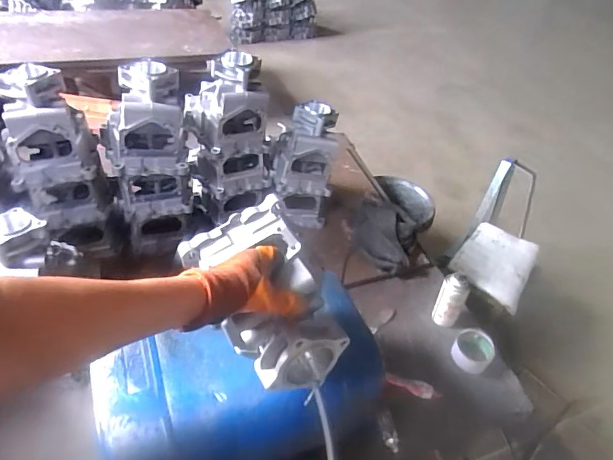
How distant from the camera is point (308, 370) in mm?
587

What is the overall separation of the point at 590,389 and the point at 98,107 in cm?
218.4

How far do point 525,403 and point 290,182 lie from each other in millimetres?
740

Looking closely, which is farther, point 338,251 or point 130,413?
point 338,251

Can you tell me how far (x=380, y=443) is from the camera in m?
0.85

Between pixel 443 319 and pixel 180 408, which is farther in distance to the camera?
pixel 443 319

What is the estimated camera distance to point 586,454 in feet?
4.34

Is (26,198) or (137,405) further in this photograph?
(26,198)

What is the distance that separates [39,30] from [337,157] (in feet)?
5.70

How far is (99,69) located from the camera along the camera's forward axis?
2101mm

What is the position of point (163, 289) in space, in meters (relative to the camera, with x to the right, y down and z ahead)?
(-0.134, 0.056, 0.428)

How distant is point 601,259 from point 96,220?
80.36 inches

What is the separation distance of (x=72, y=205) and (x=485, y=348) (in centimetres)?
97.7

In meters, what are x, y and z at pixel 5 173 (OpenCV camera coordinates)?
(-0.617, -0.116, 0.941)

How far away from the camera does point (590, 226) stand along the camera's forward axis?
2.17m

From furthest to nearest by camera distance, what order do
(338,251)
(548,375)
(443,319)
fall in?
(548,375)
(338,251)
(443,319)

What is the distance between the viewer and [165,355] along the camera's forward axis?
0.72 metres

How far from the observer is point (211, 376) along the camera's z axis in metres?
0.70

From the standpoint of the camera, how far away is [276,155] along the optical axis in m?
1.22

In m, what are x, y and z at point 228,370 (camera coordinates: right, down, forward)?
(-0.121, 0.219, 0.713)

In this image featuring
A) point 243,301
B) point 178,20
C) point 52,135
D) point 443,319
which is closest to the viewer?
point 243,301

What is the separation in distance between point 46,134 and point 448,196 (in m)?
1.76

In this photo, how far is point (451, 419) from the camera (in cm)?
97.0
